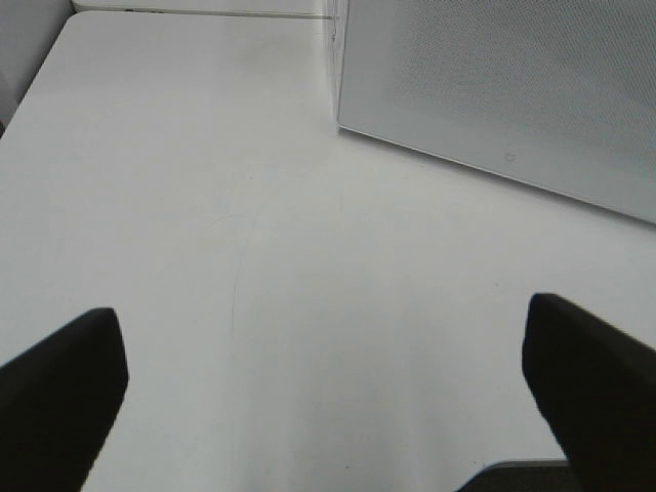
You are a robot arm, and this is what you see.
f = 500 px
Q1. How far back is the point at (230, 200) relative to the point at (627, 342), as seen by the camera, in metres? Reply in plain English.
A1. Around 0.384 metres deeper.

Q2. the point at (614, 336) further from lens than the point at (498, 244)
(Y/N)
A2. N

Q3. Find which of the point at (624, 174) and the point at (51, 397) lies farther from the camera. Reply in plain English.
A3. My answer is the point at (624, 174).

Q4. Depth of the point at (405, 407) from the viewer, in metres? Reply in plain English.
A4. 0.361 metres from the camera.

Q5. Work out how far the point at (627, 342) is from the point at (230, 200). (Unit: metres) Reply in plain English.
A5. The distance is about 0.414 metres.

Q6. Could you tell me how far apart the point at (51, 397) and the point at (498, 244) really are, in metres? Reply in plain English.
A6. They're about 0.423 metres apart.

